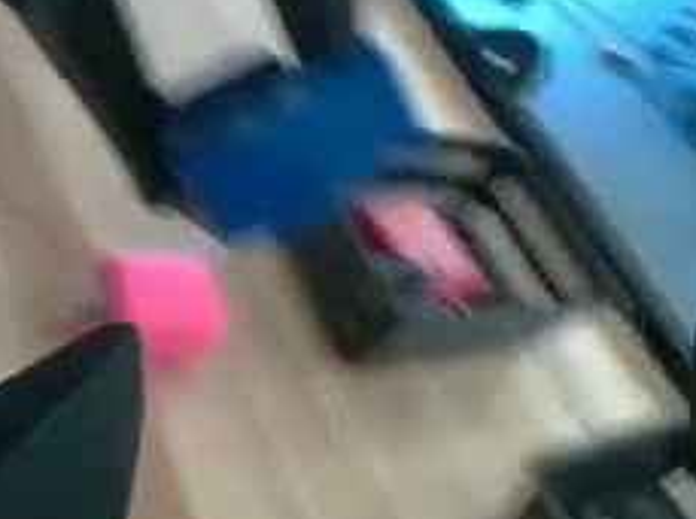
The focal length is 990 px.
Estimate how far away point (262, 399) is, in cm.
39.5
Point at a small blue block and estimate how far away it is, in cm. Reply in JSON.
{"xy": [287, 132], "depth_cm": 13.9}
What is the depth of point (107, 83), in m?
0.15
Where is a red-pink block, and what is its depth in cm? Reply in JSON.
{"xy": [159, 283], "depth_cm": 36.2}
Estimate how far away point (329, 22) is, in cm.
17.0
